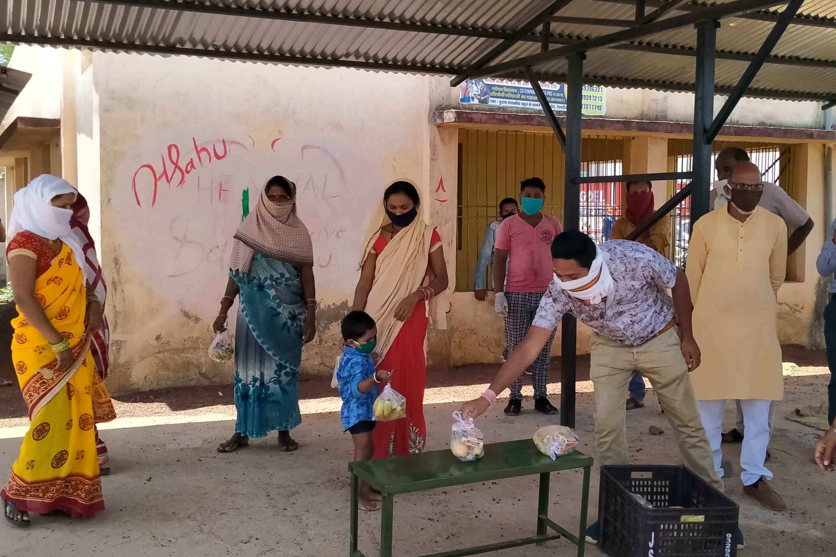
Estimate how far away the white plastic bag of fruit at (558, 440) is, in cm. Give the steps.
Opposite edges: (540, 451), (572, 429)
Real size ~ 16.6 cm
Size in pixels = sqrt((572 - 540)**2 + (451 - 429)**2) = 39 px
Focal length ~ 860 px
Distance from the camera = focal length * real size / size in pixels = 860 * 16.6 / 39 = 366.1 cm
